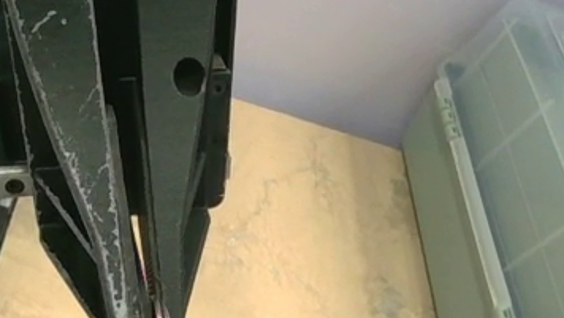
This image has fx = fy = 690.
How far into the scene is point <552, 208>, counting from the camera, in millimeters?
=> 569 millimeters
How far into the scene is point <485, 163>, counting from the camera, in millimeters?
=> 655 millimeters
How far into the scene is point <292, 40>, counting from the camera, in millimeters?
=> 753 millimeters
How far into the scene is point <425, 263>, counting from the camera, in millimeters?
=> 719 millimeters
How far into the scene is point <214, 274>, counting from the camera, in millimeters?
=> 605 millimeters
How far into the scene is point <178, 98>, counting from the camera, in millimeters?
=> 169 millimeters
